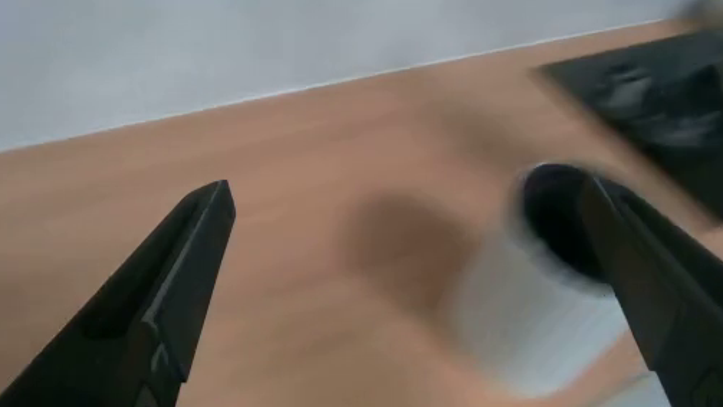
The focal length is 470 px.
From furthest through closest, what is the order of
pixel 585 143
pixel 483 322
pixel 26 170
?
pixel 585 143
pixel 26 170
pixel 483 322

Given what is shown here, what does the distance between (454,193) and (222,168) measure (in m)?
0.330

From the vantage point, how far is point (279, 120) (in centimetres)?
73.2

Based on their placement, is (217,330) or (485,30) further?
(485,30)

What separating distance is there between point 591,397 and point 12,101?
785 millimetres

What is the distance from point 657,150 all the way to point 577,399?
0.380m

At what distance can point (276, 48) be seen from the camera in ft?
2.371

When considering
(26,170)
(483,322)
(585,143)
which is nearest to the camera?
(483,322)

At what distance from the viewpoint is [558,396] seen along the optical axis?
509mm

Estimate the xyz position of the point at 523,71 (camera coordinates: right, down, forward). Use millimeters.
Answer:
(312, -254, 892)

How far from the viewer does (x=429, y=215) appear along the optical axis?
0.649 meters

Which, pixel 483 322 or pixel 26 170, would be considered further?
pixel 26 170

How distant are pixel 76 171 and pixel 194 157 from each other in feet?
0.477

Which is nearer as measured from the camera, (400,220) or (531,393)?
(531,393)

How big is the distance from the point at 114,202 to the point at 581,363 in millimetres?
565

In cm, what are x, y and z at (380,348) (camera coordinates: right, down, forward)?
(2.1, 16.0, 51.1)

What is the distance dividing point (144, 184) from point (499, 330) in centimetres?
47.0

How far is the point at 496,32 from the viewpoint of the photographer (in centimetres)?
93.7

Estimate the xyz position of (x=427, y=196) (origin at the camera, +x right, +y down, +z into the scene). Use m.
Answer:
(0.095, -0.010, 0.673)

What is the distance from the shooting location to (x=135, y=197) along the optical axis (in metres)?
0.595

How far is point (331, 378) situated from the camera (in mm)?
483

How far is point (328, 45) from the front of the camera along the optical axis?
76.7 centimetres

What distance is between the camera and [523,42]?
996mm
